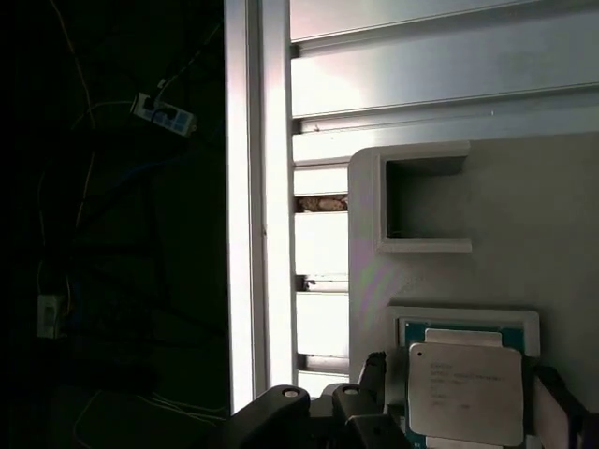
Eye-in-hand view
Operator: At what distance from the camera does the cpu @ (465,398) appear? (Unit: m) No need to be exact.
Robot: Around 0.13 m.
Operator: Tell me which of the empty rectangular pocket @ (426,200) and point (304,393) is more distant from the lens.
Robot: The empty rectangular pocket @ (426,200).
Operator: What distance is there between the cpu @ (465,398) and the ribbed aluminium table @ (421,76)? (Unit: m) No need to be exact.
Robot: Around 0.12 m.
